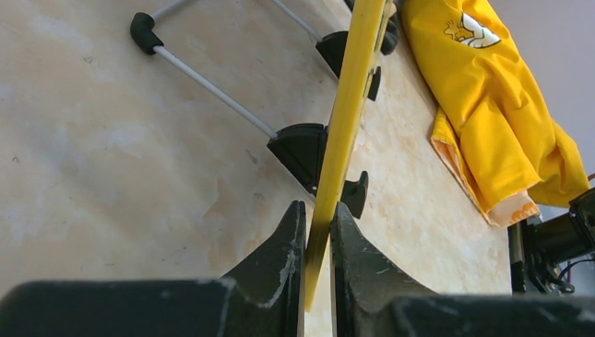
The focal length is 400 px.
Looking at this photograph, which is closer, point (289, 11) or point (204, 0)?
point (204, 0)

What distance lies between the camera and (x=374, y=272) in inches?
3.37

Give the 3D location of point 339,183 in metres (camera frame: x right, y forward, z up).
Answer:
(0.012, 0.117, -0.004)

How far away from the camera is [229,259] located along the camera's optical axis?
0.196 metres

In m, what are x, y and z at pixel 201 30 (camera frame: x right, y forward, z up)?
(-0.064, 0.266, 0.092)

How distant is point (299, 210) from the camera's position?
0.137 meters

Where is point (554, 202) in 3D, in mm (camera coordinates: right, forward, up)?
(389, 579, -52)

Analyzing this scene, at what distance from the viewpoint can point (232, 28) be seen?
0.293m

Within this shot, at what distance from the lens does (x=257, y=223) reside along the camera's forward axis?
0.220 metres

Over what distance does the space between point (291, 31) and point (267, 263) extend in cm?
30.2

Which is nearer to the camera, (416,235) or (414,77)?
(416,235)

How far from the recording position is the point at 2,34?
0.557 feet

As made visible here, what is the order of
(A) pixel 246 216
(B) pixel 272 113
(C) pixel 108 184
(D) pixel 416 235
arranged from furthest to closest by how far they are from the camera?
1. (D) pixel 416 235
2. (B) pixel 272 113
3. (A) pixel 246 216
4. (C) pixel 108 184

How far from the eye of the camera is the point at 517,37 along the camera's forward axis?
29.02 inches

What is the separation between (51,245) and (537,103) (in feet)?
1.928

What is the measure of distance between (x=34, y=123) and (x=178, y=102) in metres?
0.074

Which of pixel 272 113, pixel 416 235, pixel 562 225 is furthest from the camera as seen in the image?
pixel 562 225

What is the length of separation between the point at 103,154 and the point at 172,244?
49 mm

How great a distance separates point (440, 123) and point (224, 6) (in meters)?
0.332

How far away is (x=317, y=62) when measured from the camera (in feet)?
1.196

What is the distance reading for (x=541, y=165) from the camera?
565 millimetres

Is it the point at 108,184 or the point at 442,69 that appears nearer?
the point at 108,184

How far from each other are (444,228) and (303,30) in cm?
23.6
